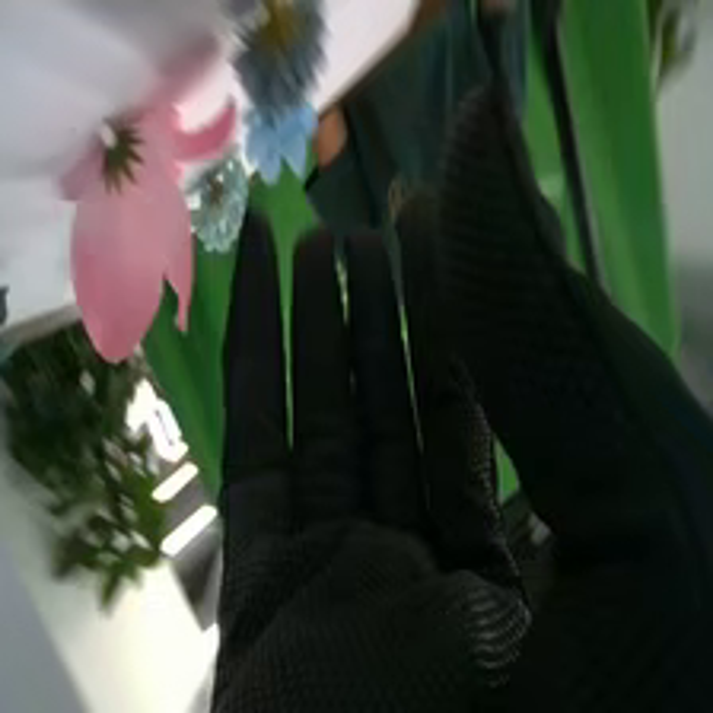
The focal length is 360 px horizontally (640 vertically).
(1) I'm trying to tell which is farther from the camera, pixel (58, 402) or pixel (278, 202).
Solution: pixel (58, 402)
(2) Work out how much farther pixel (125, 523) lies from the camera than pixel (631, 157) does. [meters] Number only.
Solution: 1.34
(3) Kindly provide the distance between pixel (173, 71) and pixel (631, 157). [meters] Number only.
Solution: 1.68
